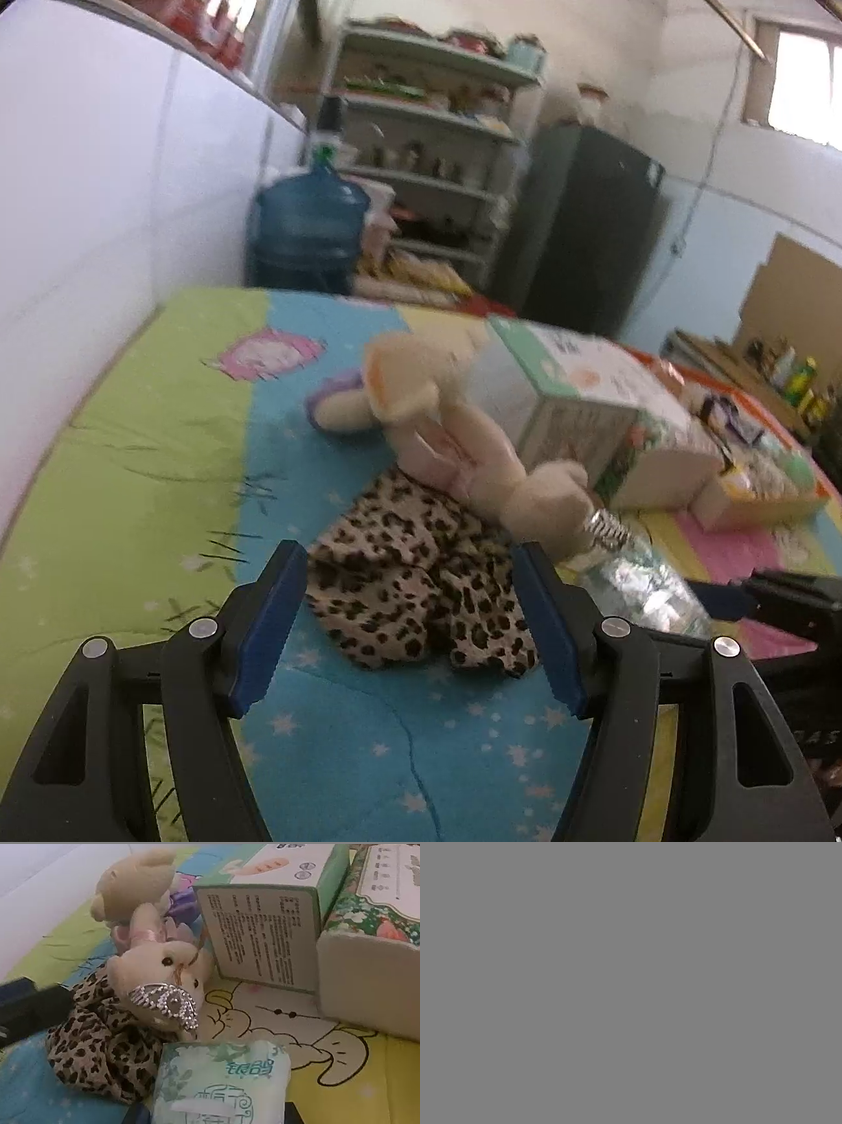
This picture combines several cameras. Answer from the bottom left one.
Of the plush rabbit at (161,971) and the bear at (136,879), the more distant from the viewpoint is the bear.
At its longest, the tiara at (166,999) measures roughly 2.8 cm.
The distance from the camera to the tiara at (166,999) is 12.5 cm.
